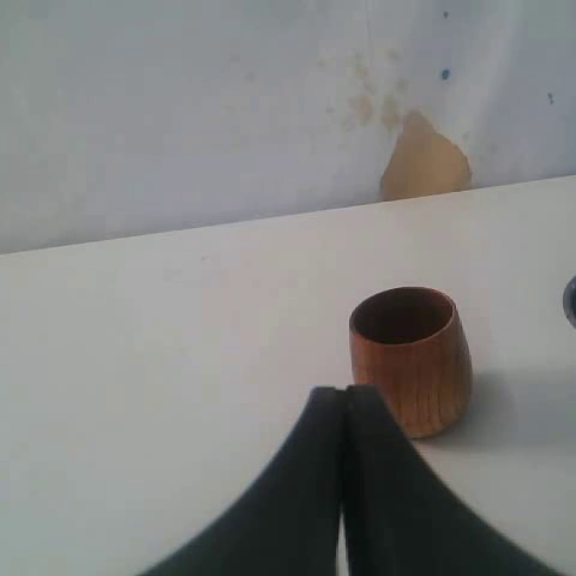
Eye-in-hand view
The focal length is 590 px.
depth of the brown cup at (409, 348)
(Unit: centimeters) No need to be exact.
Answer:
32 cm
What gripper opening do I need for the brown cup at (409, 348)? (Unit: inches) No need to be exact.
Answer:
3 in
